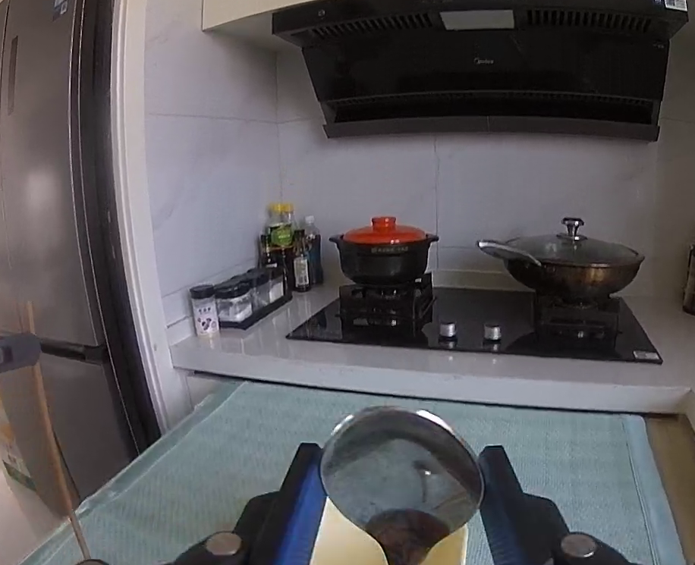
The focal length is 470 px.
What's the camera's distance to the surface at <460, 30> in inches?

It's roughly 36.9 inches from the lens.

what depth is the surface at <479, 429> at
Give it in inches.

It's 26.4 inches away.

Can you estimate how far the surface at <474, 189> is from the surface at <479, 429> in inches?

That's roughly 29.4 inches.

Which lies at a shorter distance from the camera: the surface at <576, 368> or the surface at <199, 238>?

The nearer one is the surface at <576, 368>.

Could you estimate how far the surface at <591, 440> is from the camera in inches?

23.7 inches from the camera.

